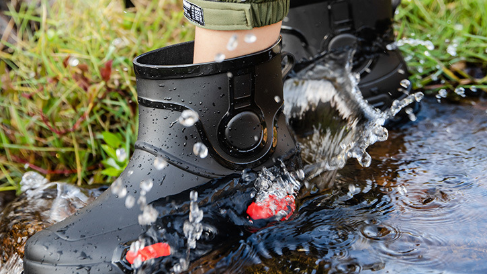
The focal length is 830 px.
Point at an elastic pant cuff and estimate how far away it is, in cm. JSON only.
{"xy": [233, 13], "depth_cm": 67.6}
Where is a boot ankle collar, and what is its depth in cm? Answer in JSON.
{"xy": [185, 66], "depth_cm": 69.1}
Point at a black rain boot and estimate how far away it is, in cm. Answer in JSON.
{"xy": [166, 161], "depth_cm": 70.5}
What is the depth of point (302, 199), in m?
0.73
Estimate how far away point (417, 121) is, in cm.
87.1
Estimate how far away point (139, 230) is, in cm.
67.8
